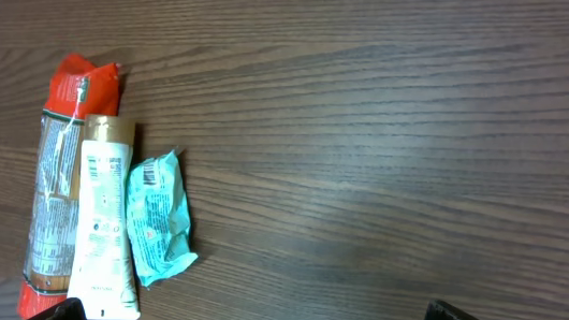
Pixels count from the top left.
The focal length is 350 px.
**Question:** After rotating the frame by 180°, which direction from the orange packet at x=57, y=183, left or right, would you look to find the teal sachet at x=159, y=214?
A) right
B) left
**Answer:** B) left

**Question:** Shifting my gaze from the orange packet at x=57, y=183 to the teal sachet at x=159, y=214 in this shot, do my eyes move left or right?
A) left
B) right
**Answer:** B) right

